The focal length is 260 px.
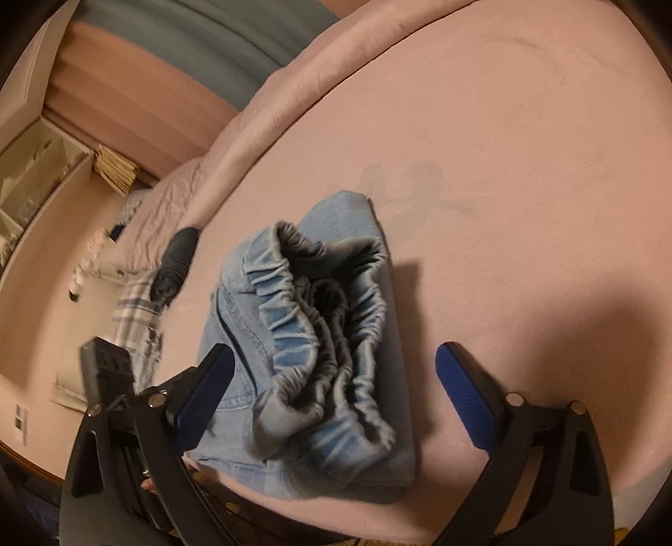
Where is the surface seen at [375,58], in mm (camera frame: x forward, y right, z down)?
(390, 78, -447)

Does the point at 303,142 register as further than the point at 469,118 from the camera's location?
Yes

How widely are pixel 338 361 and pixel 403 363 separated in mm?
32

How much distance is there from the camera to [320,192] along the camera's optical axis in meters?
0.259

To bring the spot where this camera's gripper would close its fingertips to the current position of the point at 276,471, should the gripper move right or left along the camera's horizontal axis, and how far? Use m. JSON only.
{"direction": "left", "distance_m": 0.029}

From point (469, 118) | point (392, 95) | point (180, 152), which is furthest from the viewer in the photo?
point (180, 152)

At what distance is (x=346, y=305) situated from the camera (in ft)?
0.421

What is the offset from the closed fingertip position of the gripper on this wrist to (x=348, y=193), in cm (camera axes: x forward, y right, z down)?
(5.5, 0.7, -9.6)

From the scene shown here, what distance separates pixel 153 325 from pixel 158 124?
1296mm

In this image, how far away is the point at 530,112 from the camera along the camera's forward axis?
108 mm

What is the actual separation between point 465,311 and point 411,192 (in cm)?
9.1

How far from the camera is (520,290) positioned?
8.9 centimetres

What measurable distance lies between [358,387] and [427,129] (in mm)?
192

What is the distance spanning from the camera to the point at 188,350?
1.329 feet

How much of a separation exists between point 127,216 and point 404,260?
173.9 centimetres

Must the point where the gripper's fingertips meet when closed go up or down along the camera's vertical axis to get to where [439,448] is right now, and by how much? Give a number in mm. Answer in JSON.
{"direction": "down", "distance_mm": 37}

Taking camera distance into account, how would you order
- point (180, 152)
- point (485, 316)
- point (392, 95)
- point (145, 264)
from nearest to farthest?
point (485, 316) → point (392, 95) → point (145, 264) → point (180, 152)

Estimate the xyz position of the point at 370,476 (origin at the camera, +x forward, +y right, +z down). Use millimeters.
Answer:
(86, 14, 87)

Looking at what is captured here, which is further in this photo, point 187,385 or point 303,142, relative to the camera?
point 303,142

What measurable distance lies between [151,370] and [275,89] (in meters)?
1.014

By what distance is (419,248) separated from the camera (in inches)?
5.43

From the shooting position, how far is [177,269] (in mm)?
659

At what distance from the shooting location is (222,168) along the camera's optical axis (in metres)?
0.639

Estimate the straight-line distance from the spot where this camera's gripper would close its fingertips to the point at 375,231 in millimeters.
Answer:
76

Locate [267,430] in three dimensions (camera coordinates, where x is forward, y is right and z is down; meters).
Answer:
(0.085, -0.027, 0.061)

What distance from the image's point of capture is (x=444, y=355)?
96mm
